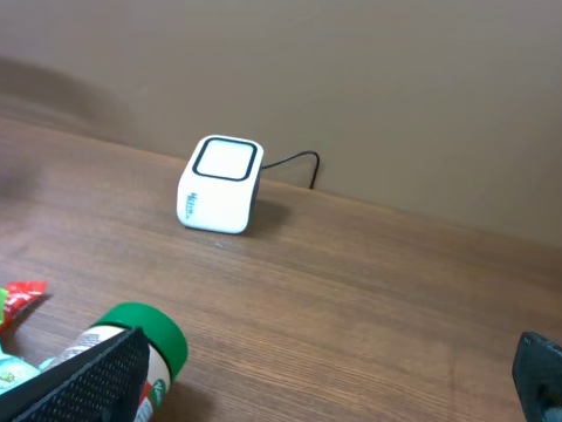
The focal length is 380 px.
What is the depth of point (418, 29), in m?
0.514
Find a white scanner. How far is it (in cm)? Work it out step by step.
Location: (219, 183)
Edge pixels: (180, 177), (257, 189)
Size in pixels = sqrt((257 - 180)^2 + (189 - 177)^2) = 78 px
Physical size ≈ 9.4 cm
Distance from the camera = focal length * physical size / size in pixels = 380 * 9.4 / 78 = 45.8 cm
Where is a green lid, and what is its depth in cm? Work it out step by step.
Location: (130, 314)
Edge pixels: (112, 308), (186, 359)
Size in pixels = sqrt((186 - 112)^2 + (359 - 308)^2) = 90 px
Physical size ≈ 5.9 cm
Distance from the camera = focal length * physical size / size in pixels = 380 * 5.9 / 90 = 24.9 cm
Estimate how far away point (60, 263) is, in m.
0.377
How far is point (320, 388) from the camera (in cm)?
29.9
